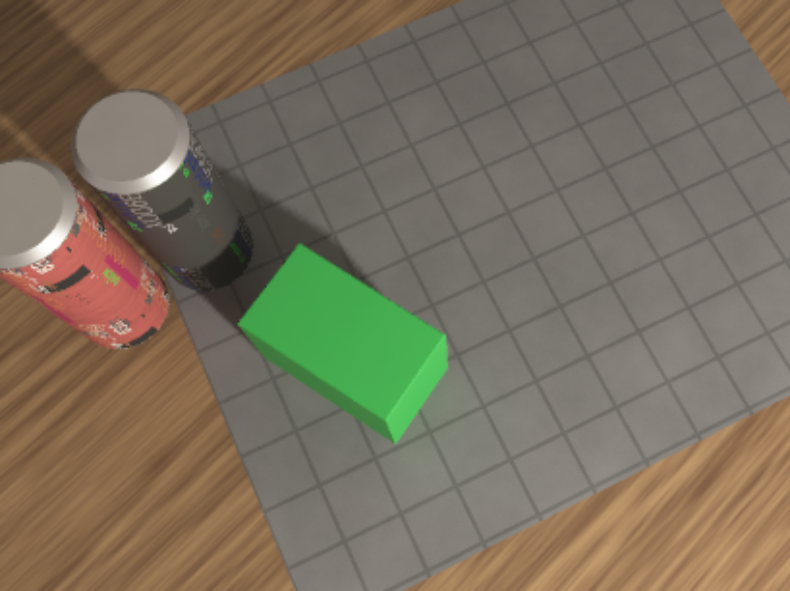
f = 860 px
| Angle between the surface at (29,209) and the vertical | 90° |
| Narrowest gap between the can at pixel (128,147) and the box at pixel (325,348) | 4 centimetres |
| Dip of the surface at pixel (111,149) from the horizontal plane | 0° |
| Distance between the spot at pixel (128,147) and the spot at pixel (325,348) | 13 centimetres |
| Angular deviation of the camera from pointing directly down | 20° |
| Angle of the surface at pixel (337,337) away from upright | 90° |
